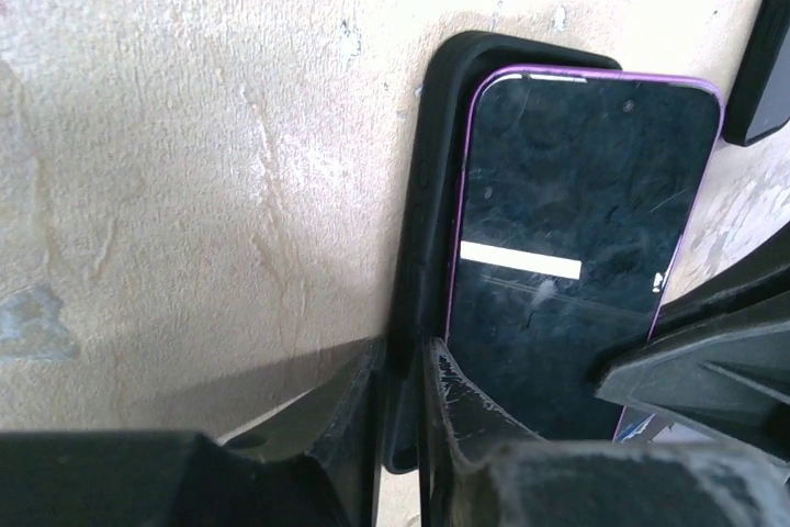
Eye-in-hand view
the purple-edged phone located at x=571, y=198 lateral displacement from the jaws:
right 4.8 centimeters
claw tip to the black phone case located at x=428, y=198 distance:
4.9 centimeters
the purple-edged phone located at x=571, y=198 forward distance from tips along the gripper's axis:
2.2 centimeters
